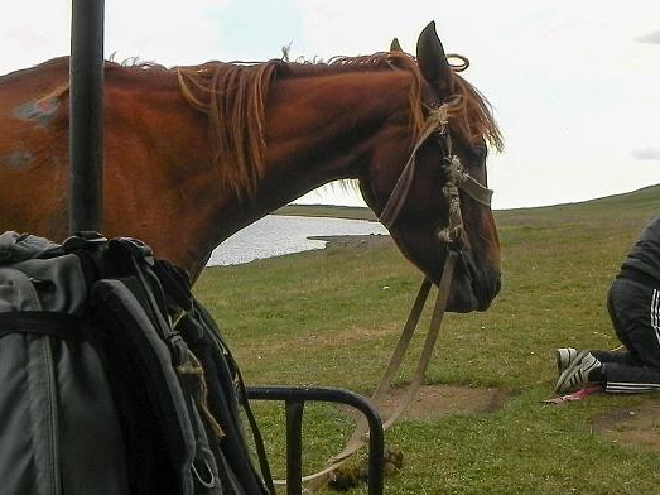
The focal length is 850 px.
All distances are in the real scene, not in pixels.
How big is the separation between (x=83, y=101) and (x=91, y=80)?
7 cm

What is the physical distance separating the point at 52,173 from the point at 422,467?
149 inches

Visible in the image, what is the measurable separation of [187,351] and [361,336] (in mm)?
10617

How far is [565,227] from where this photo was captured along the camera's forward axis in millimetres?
35996

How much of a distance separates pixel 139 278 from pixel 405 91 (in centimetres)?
230

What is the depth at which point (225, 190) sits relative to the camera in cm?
348

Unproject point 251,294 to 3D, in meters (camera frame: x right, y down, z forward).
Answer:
(-1.76, 1.07, 19.65)

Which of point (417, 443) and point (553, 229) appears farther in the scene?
point (553, 229)

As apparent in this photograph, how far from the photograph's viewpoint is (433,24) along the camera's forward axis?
3.65 meters

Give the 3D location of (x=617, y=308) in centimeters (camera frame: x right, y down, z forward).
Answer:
(280, 60, 807)

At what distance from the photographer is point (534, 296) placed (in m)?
14.8

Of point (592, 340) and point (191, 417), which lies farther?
point (592, 340)

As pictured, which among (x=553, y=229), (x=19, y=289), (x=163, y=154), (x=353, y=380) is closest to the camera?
(x=19, y=289)

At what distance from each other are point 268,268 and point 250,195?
24103mm

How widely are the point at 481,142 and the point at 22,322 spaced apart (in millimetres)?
2671

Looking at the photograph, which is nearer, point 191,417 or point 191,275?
point 191,417

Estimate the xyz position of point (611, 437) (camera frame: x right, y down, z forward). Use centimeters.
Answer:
(220, 148, 652)

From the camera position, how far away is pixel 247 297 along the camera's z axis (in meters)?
19.1

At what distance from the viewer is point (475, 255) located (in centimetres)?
391

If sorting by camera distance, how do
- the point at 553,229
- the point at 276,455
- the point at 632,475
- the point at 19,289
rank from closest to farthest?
1. the point at 19,289
2. the point at 632,475
3. the point at 276,455
4. the point at 553,229

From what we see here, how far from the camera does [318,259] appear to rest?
95.3 feet

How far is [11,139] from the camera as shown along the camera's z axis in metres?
3.22

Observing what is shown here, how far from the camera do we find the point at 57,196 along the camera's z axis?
3.15 meters
